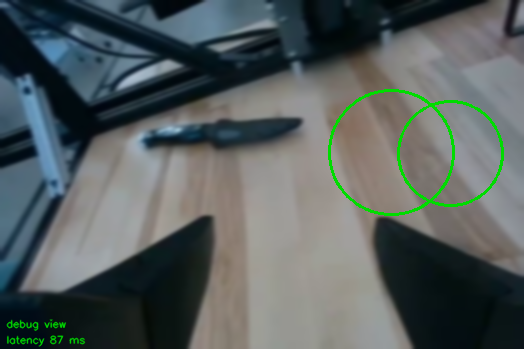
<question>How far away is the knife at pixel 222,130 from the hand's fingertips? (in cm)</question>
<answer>23.5 cm</answer>
